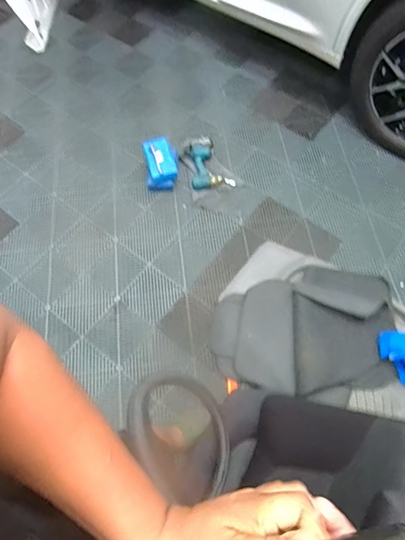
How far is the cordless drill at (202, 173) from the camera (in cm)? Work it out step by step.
Edge pixels: (201, 138), (212, 188)
Actual size ≈ 23.8 cm
Apparent size = √((212 - 201)² + (188 - 138)²) = 51 px
Focal length ≈ 380 px
Depth = focal length · actual size / apparent size = 380 · 23.8 / 51 = 177.3 cm
